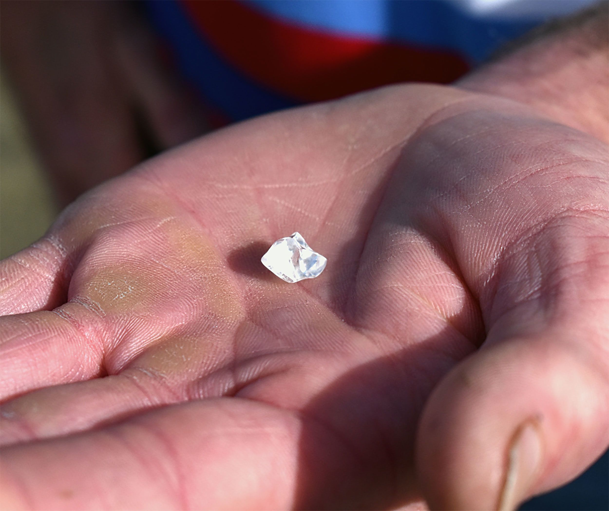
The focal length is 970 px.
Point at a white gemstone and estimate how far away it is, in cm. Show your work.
Position in the image: (293, 259)
Endpoints: (265, 253), (325, 266)
Size in the image = sqrt((325 - 265)**2 + (266 - 253)**2) = 61 px
Actual size ~ 1.0 cm
Distance from the camera = focal length * actual size / size in the image = 970 * 1.0 / 61 = 15.9 cm
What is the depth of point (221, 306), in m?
0.152
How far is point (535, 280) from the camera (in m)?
0.131
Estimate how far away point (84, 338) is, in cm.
14.6
